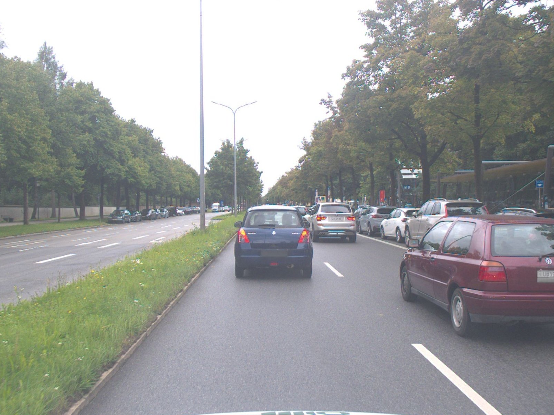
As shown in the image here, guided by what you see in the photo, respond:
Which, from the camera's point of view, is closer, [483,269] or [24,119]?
[483,269]

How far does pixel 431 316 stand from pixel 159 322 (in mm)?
3770

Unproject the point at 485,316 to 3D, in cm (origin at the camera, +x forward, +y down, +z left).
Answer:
(610, 114, -227)

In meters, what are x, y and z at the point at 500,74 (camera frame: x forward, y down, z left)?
(14.79, -3.36, -5.92)

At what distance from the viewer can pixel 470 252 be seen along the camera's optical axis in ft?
23.9

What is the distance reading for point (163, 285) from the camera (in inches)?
340

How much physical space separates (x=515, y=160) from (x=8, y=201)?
60467 mm

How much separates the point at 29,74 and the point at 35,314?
3574cm

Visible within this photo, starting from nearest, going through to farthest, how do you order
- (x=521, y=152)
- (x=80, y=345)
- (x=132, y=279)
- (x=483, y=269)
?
(x=80, y=345), (x=483, y=269), (x=132, y=279), (x=521, y=152)

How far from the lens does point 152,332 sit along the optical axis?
21.2 feet

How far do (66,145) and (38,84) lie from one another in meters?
6.39

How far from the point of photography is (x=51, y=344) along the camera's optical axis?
4970mm

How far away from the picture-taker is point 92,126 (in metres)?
58.0

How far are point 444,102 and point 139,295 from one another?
17.0 metres

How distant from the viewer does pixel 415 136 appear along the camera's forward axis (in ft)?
93.4

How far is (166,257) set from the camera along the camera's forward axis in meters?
12.6

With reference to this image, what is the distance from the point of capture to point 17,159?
1477 inches

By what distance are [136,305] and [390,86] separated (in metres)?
23.6

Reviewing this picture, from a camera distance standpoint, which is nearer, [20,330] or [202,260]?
[20,330]

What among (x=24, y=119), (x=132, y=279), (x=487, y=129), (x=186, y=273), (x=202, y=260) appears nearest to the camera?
(x=132, y=279)

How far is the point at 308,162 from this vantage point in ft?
219

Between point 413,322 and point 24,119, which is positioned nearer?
point 413,322

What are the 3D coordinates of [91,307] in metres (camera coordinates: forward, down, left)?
(6.72, 1.15, 2.23)
